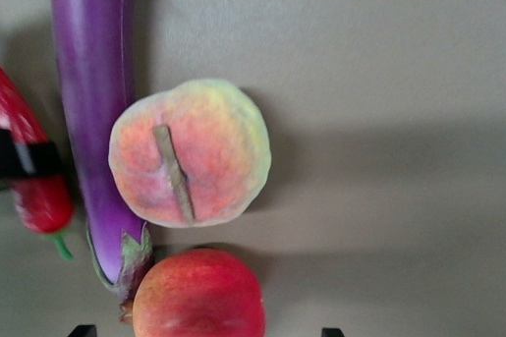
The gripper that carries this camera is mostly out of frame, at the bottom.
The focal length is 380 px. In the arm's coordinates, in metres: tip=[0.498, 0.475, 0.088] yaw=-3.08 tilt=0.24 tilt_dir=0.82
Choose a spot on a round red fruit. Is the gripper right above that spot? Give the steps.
Round red fruit: at (199, 315)
Where the gripper would land: (231, 284)
Offset right in the picture ≈ -0.014 m
Offset up in the picture ≈ -0.009 m
Picture right, in the arm's axes = (cos(yaw), sin(yaw)) = (cos(-3.08), sin(-3.08)) = (-0.998, -0.062)
Picture up, in the arm's axes = (-sin(yaw), cos(yaw)) = (0.062, -0.998)
Move = offset right · picture right + offset up · picture up = -0.014 · (-0.998, -0.062) + (-0.009) · (0.062, -0.998) = (0.013, 0.010) m
Goal = tip + move = (0.498, 0.475) + (0.013, 0.010) = (0.511, 0.485) m
Length of the move = √(0.013² + 0.010²) = 0.016 m
Lined up (within 0.02 m)? 0.016 < 0.02, so yes
